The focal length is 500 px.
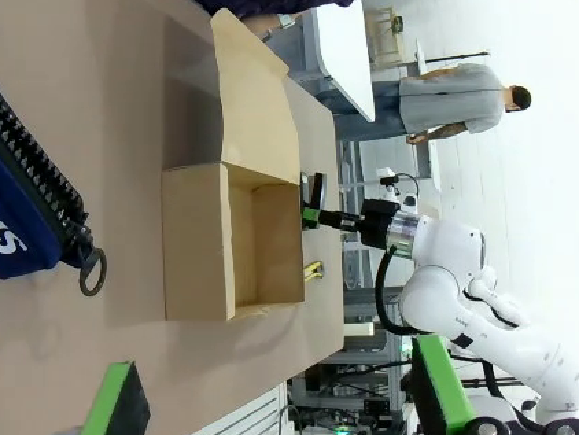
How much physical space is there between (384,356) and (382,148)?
6.824 ft

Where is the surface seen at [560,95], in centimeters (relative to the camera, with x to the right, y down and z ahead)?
(231.7, -103.5, 372.4)

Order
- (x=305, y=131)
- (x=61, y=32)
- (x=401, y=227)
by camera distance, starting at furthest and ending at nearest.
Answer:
1. (x=305, y=131)
2. (x=401, y=227)
3. (x=61, y=32)

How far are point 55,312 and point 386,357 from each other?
245.5 cm

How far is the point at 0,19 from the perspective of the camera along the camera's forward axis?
364 millimetres

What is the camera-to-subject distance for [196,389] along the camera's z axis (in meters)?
0.614

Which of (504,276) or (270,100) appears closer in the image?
(270,100)

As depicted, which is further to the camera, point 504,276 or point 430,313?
point 504,276

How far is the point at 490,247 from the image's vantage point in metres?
3.996

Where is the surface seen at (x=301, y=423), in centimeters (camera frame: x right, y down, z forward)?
(8.0, 127.1, 289.7)

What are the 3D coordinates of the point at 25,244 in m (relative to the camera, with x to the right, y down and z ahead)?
(-0.188, 0.020, 0.321)

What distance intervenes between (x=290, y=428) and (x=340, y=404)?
5.794ft

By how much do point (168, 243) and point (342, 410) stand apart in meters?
2.579

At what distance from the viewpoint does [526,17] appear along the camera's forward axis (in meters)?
3.815

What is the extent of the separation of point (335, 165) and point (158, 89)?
0.697 m

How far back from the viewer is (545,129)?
12.424 ft

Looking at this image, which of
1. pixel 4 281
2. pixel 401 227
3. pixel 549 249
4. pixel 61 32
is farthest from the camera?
pixel 549 249

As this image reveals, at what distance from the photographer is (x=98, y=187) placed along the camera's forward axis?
482mm

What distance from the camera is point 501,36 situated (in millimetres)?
3915

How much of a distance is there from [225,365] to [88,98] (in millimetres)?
416

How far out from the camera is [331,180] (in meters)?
1.183

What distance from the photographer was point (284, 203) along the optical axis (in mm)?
784

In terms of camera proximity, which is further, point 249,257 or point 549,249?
point 549,249
